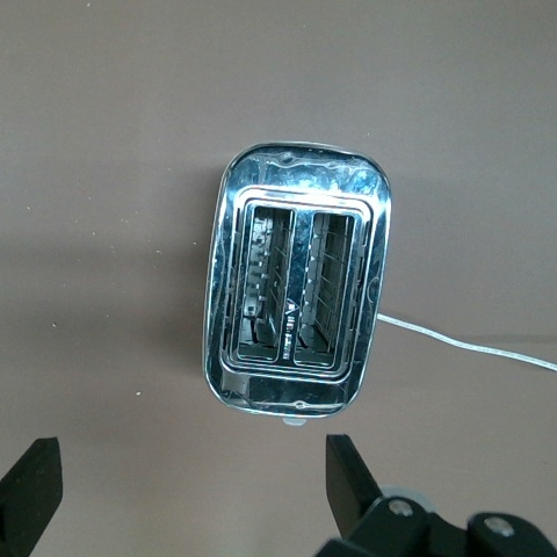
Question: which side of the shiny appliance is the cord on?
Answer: the right side

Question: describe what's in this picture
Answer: A chrome two-slot toaster with a pale cord sits on a plain grey-brown surface, with black gripper parts at the bottom edge.

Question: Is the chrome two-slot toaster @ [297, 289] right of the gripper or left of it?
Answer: Right.

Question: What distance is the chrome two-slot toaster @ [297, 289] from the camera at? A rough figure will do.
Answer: 16 inches.

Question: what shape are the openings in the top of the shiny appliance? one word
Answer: rectangular

